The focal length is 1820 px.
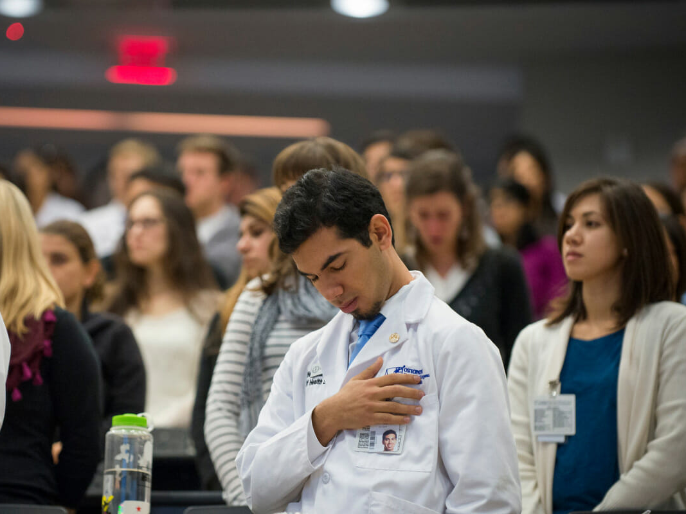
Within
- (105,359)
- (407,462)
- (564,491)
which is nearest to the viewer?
(407,462)

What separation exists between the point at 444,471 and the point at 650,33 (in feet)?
44.0

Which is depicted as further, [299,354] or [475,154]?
[475,154]

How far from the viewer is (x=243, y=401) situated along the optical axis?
5880 millimetres

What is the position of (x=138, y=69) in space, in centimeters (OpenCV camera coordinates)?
(-216, -198, 1924)

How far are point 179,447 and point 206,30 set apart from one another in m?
10.5

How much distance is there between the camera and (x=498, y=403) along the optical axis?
12.8ft

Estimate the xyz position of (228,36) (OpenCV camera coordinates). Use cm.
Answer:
(-109, -210, 1733)

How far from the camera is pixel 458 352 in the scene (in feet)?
13.0

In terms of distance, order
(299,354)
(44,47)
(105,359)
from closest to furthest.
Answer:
(299,354), (105,359), (44,47)

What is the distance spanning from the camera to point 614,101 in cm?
1862

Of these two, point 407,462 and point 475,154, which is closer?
point 407,462

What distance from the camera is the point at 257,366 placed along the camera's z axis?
230 inches

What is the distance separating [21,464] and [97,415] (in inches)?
16.8

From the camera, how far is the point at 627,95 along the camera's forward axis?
729 inches

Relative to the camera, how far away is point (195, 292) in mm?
9002

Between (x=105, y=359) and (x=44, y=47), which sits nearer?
(x=105, y=359)

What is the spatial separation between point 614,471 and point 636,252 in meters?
0.80

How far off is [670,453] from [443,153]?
294 cm

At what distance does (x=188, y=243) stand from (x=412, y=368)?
525 cm

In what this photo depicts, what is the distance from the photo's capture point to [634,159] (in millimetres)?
18477

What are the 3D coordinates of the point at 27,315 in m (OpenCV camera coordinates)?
(-1.00, 0.19, 5.75)

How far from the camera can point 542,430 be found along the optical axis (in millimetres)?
5783
